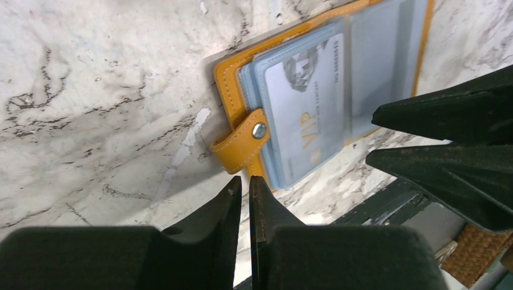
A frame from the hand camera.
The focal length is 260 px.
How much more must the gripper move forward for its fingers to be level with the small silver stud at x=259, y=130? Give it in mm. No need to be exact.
15 millimeters

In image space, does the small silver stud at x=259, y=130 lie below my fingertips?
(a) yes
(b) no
(b) no

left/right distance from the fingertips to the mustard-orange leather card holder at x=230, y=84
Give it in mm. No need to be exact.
left 6 millimeters

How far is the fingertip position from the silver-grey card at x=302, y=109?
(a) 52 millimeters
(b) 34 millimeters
(a) 52 millimeters

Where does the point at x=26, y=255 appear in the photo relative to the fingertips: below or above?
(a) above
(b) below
(b) below

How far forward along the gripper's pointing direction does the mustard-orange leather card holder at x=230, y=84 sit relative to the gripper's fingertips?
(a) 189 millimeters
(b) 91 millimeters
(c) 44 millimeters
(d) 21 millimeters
(d) 21 millimeters

